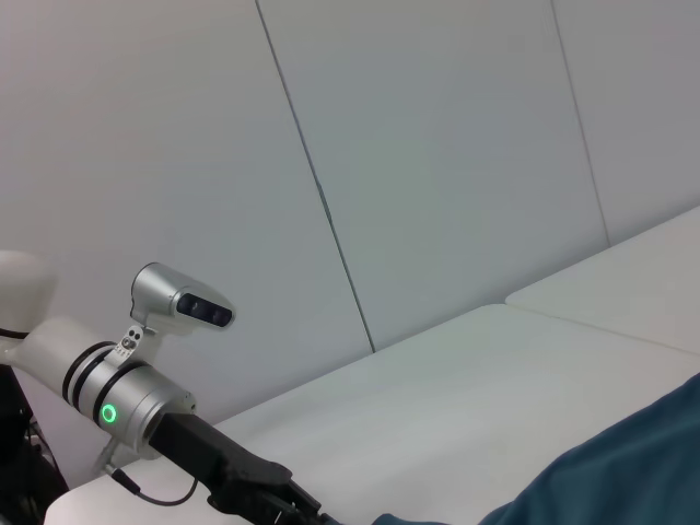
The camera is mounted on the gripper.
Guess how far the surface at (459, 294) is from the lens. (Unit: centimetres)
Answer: About 90.2 centimetres
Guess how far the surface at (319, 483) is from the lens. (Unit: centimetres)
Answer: About 58.6 centimetres
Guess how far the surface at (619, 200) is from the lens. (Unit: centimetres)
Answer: About 96.5 centimetres
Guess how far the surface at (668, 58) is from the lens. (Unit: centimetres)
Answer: About 95.4 centimetres
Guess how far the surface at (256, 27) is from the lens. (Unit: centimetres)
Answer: About 77.1 centimetres
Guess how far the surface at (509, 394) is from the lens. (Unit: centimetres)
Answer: About 62.7 centimetres
